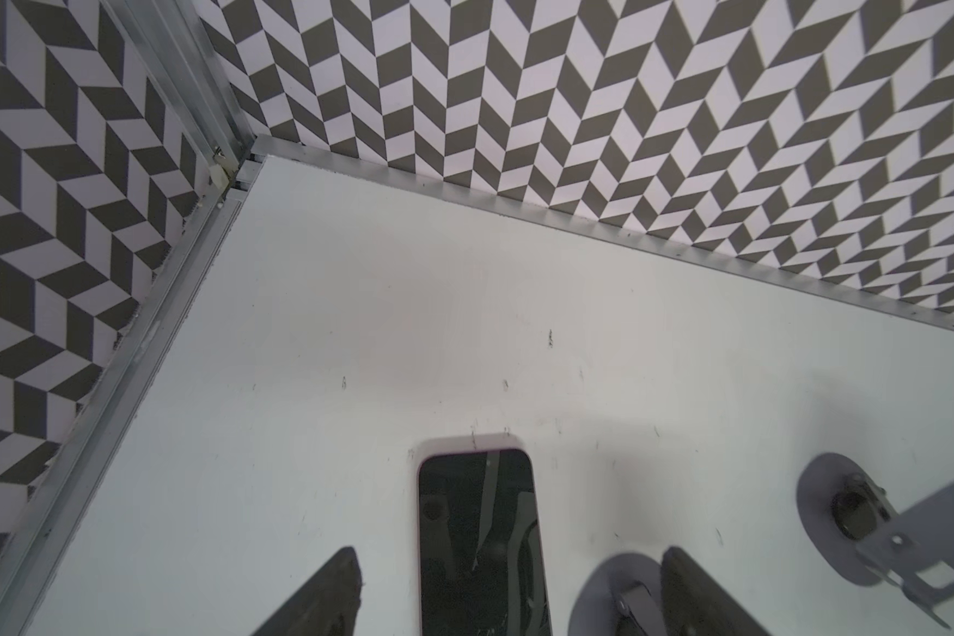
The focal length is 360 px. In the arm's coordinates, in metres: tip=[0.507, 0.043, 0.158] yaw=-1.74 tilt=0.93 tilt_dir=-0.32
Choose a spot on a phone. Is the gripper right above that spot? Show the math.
Phone: at (478, 537)
Spot straight below the gripper: (447, 544)
Offset right in the picture ≈ 0.020 m
Offset up in the picture ≈ 0.003 m
Picture right, in the arm's axes = (cos(yaw), sin(yaw)) = (cos(-1.74), sin(-1.74)) = (-0.168, -0.986)
Picture up, in the arm's axes = (-sin(yaw), cos(yaw)) = (0.986, -0.168)
Move = offset right * picture right + offset up * picture up = 0.020 * (-0.168, -0.986) + 0.003 * (0.986, -0.168) = (0.000, -0.020) m
Target = tip + move = (0.507, 0.043) + (0.000, -0.020) = (0.507, 0.023) m
Length of the move = sqrt(0.000^2 + (-0.020)^2) = 0.02000 m
Lined up (within 0.02 m)? 0.02000 >= 0.02, so no
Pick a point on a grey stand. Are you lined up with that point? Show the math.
Grey stand: at (594, 588)
Spot straight below the gripper: (447, 544)
Offset right in the picture ≈ 0.093 m
Offset up in the picture ≈ -0.024 m
Picture right, in the arm's axes = (cos(yaw), sin(yaw)) = (cos(-1.74), sin(-1.74)) = (-0.168, -0.986)
Picture up, in the arm's axes = (-sin(yaw), cos(yaw)) = (0.986, -0.168)
Move = offset right * picture right + offset up * picture up = 0.093 * (-0.168, -0.986) + (-0.024) * (0.986, -0.168) = (-0.039, -0.088) m
Target = tip + move = (0.507, 0.043) + (-0.039, -0.088) = (0.468, -0.045) m
Length of the move = sqrt((-0.039)^2 + (-0.088)^2) = 0.096 m
Lined up (within 0.02 m)? 0.096 >= 0.02, so no
